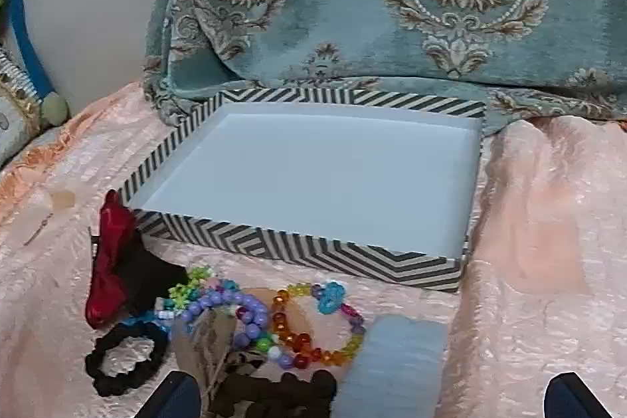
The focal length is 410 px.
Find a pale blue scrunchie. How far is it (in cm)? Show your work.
Location: (386, 399)
Edges: (347, 376), (439, 393)
Size in pixels = √((439 - 347)² + (393 - 376)²) = 94 px
Physical size ≈ 4.8 cm
Distance = focal length × physical size / size in pixels = 410 × 4.8 / 94 = 20.9 cm
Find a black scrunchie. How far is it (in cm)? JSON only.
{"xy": [143, 371], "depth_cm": 24.3}
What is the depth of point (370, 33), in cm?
45.6
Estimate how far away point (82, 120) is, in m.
0.57
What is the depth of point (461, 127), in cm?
42.2
